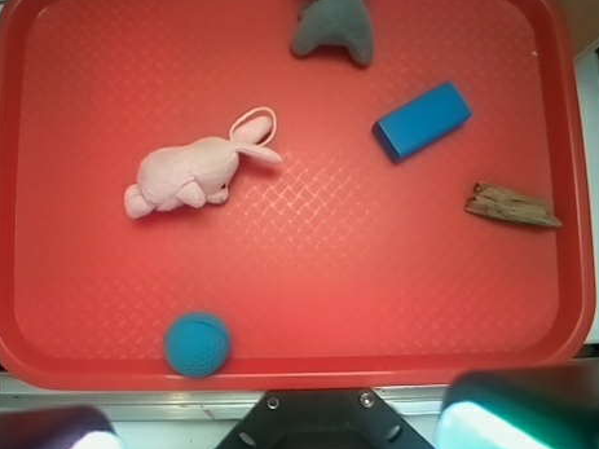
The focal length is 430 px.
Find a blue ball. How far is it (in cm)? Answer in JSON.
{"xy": [197, 340], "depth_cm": 25.6}
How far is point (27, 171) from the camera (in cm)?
28.3
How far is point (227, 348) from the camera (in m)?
0.263
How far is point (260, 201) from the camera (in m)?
0.285
